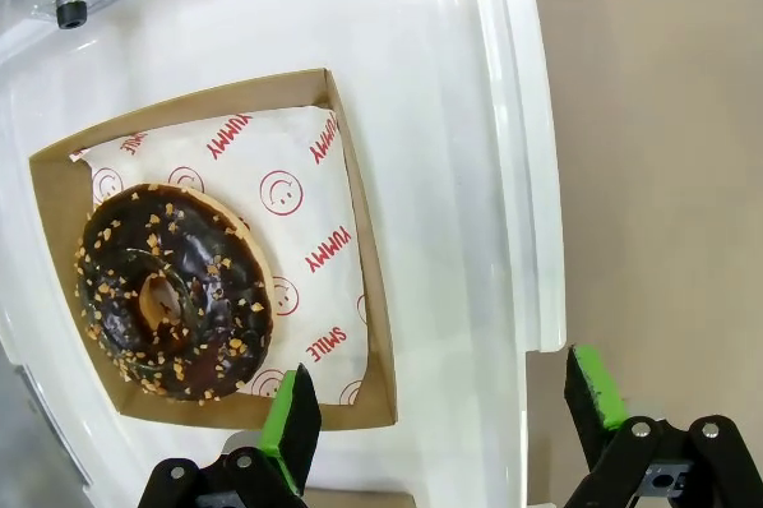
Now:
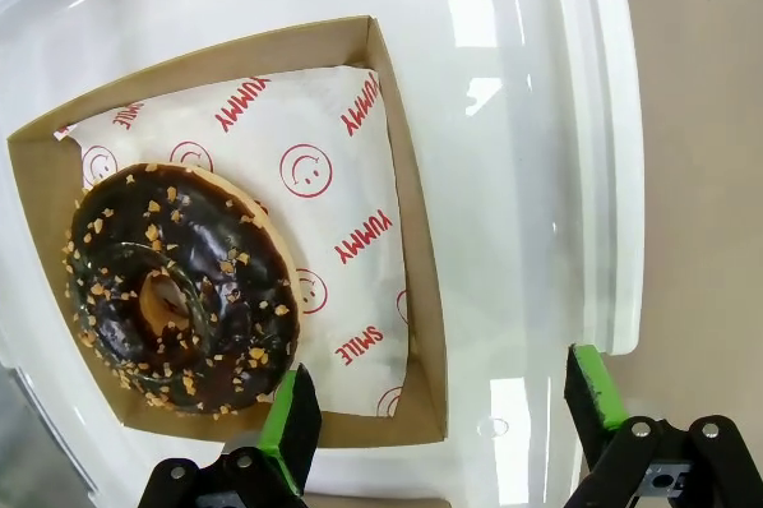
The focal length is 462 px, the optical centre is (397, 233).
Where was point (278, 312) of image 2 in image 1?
[254, 308]
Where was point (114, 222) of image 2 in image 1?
[120, 231]
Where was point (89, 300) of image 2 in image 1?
[97, 297]
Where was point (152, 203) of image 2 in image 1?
[153, 216]
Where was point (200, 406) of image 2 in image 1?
[188, 391]
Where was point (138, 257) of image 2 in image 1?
[140, 261]
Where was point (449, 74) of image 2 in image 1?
[398, 113]
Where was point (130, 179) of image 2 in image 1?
[135, 196]
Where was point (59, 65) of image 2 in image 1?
[74, 96]
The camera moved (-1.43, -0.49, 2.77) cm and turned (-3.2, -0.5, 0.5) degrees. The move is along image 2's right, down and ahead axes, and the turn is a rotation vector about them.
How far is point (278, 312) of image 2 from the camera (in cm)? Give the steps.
In image 1: (254, 308)
Lens distortion: small
With the camera's turn undone = (254, 308) rotated by (3.2, 0.5, -0.5) degrees = (260, 283)
Parallax in y = 283 - 312 = -29 px
Pixels from centre = 283 - 233 = 50 px
Depth = (focal length * move down - pixels from centre * move ahead) / parallax = (462 * (-0.49) - 50 * 2.77) / (-29) = (-226.38 - 138.5) / (-29) = -364.88 / (-29) = 12.6 cm
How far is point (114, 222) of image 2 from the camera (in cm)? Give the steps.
In image 1: (120, 231)
Lens distortion: too large to triangulate
Depth ~ 13.0 cm
